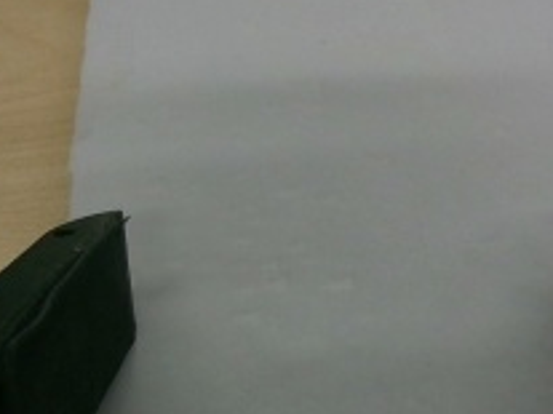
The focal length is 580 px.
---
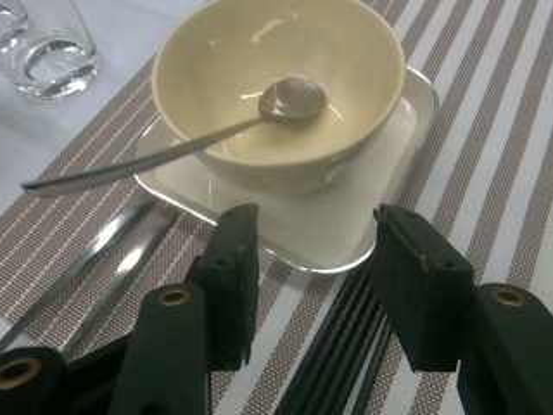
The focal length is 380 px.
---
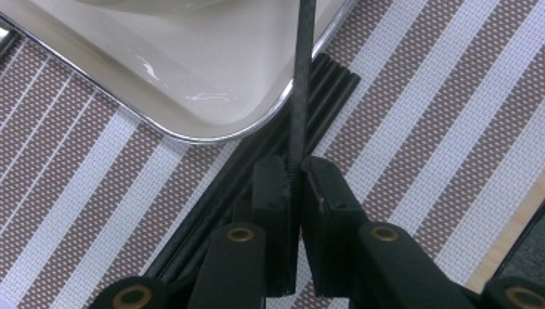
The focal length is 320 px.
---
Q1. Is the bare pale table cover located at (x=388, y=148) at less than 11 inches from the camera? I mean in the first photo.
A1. Yes.

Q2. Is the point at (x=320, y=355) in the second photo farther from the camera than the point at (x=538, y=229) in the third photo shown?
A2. No.

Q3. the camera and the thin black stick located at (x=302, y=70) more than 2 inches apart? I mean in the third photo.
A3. Yes.

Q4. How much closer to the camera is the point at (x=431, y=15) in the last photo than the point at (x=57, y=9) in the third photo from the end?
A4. 1.7 inches.

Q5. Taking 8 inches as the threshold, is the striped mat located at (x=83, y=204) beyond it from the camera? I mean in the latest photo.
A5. No.

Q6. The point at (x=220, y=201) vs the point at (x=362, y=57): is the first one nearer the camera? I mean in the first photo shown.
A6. Yes.

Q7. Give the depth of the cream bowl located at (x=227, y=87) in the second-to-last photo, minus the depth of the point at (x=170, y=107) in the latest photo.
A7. 3.9 inches.

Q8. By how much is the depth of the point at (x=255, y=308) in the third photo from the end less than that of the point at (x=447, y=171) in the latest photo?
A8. 1.3 inches.

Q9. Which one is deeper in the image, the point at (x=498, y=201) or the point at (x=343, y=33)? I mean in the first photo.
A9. The point at (x=343, y=33).

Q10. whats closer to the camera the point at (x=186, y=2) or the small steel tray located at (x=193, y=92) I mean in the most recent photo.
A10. The point at (x=186, y=2).

